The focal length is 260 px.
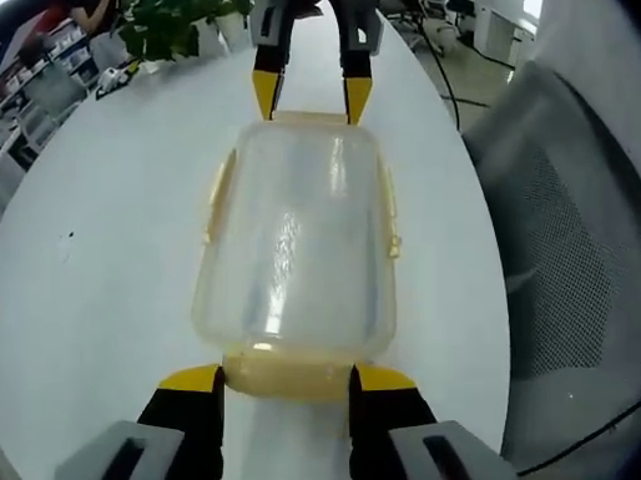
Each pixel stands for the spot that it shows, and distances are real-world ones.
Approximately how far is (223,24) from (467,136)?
0.641 meters

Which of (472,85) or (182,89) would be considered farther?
(472,85)

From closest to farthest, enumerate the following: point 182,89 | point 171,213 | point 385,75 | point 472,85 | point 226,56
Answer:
point 171,213 < point 385,75 < point 182,89 < point 226,56 < point 472,85

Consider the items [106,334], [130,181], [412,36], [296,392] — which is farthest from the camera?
[412,36]

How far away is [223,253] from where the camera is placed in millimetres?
170

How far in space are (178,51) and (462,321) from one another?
0.788 metres

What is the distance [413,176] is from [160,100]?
551 millimetres

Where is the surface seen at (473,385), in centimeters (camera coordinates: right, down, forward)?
(13.7, 12.6, 17.7)

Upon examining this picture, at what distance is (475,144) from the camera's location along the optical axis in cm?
31.4

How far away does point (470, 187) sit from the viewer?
280 millimetres

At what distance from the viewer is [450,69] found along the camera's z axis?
1.903 meters

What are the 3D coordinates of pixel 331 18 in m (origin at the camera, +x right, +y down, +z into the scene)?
(0.058, -0.781, 0.687)

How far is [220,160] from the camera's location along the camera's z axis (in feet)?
1.059

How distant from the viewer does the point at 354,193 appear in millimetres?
195

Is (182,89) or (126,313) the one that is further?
(182,89)

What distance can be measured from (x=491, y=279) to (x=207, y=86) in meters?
0.587

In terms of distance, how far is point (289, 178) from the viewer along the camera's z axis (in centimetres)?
19.6

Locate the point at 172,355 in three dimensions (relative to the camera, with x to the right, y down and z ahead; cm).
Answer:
(-13.6, 10.9, 20.2)

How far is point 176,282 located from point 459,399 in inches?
11.49

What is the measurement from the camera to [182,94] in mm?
451

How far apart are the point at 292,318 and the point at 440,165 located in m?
0.263

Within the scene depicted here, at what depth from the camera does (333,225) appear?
7.24 inches

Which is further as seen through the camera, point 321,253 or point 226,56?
point 226,56
